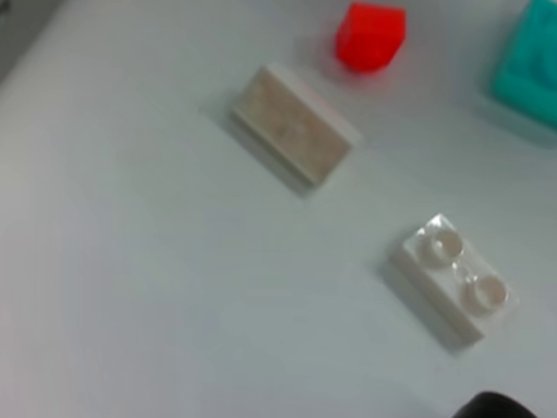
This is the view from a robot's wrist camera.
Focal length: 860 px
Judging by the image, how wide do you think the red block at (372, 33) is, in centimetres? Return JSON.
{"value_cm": 2}
